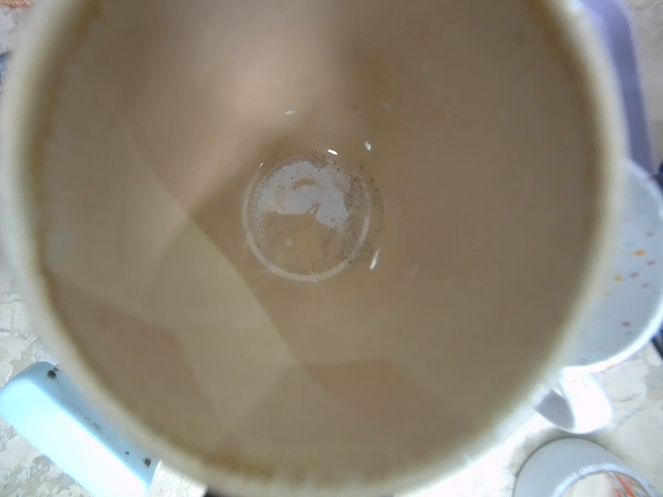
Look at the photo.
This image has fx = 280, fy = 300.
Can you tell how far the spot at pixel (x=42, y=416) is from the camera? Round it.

14 cm

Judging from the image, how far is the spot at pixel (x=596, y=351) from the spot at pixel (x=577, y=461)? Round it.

14 cm

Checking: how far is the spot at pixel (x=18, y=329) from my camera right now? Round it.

18 cm

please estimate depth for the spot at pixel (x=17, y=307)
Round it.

18 cm

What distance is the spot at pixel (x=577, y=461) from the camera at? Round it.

23 cm

